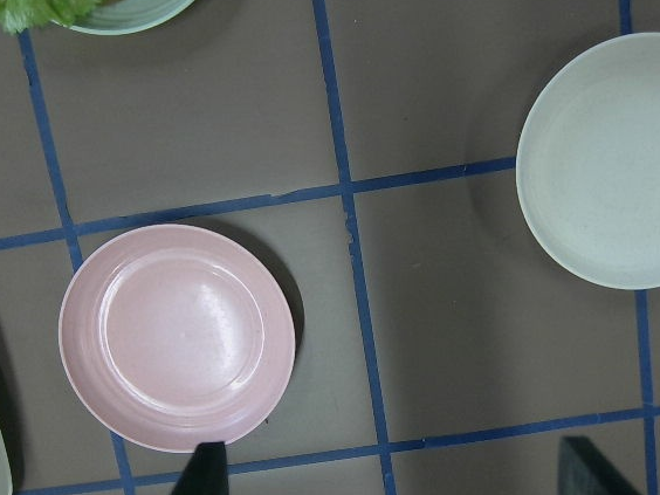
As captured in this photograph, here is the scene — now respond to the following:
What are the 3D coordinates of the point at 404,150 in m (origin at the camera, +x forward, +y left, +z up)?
(0.459, -0.063, 0.083)

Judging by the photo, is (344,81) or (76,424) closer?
(344,81)

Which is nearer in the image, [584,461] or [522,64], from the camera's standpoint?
[584,461]

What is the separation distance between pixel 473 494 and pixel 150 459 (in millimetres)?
306

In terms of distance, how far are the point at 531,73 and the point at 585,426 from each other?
319 mm

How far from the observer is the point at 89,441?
0.514m

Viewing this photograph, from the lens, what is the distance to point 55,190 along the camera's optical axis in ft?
1.575

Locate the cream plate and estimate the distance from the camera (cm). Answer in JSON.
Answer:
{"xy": [618, 162], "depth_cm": 44.6}

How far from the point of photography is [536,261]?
0.467 m

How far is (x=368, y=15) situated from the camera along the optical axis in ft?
1.461

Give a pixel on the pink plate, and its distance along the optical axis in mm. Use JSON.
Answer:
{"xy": [178, 336], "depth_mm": 493}

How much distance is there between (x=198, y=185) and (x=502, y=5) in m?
0.295

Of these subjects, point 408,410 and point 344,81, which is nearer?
point 344,81

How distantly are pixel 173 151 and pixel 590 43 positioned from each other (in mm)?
359

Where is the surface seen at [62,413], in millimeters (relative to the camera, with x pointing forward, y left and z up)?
(511, 249, -155)

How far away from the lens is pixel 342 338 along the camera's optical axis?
0.487 metres

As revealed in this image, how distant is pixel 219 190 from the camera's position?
0.473 metres

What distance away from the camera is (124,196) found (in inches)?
18.82

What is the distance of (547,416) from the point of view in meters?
0.487
